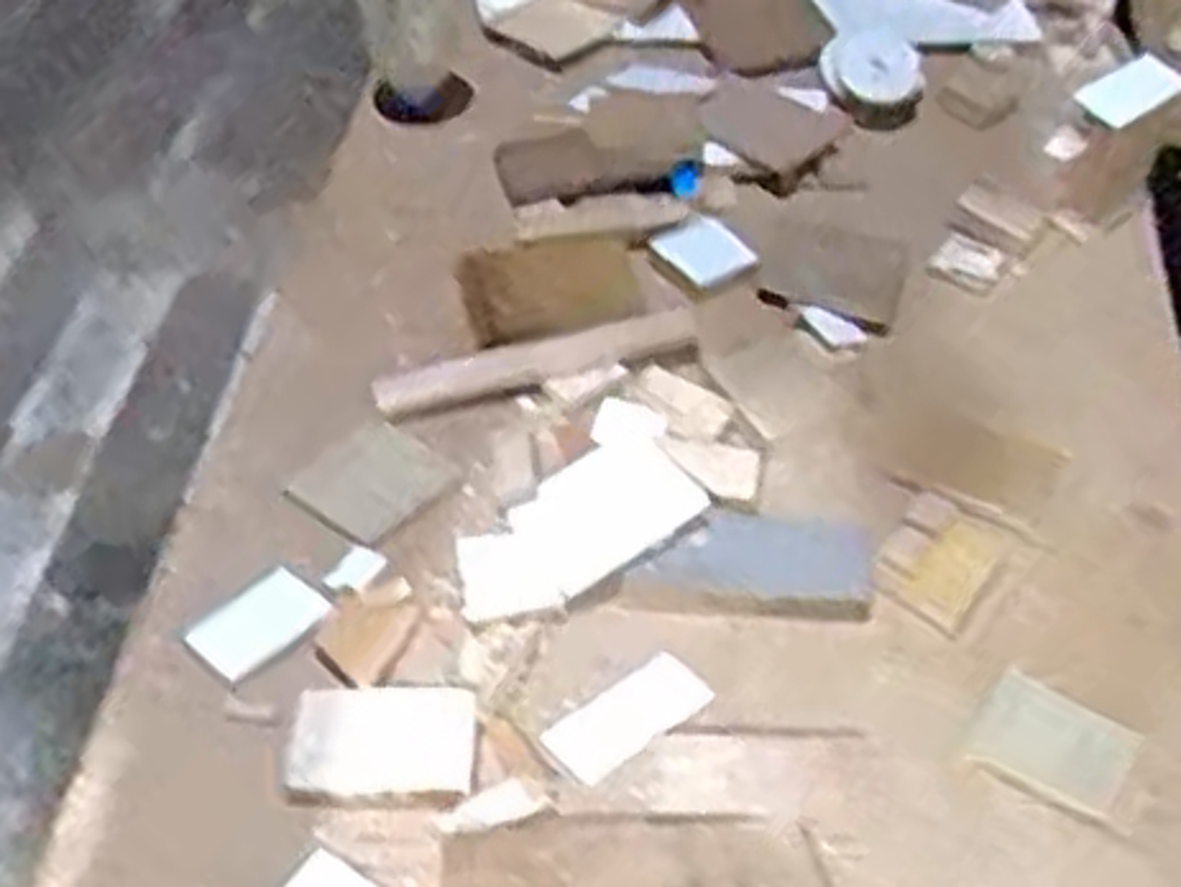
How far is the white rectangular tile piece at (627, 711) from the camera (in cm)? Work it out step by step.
Endpoints: (556, 767), (693, 671)
Physical span ≈ 7.6 cm
Span in pixels = √((693 - 556)² + (767 - 671)²) = 167 px
Focal length ≈ 1530 px
Distance = focal length × physical span / span in pixels = 1530 × 7.6 / 167 = 69.6 cm
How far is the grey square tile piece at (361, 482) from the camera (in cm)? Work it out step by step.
Endpoints: (321, 522), (423, 442)
Physical span ≈ 6.7 cm
Span in pixels = √((423 - 321)² + (522 - 442)²) = 130 px
Distance = focal length × physical span / span in pixels = 1530 × 6.7 / 130 = 78.9 cm
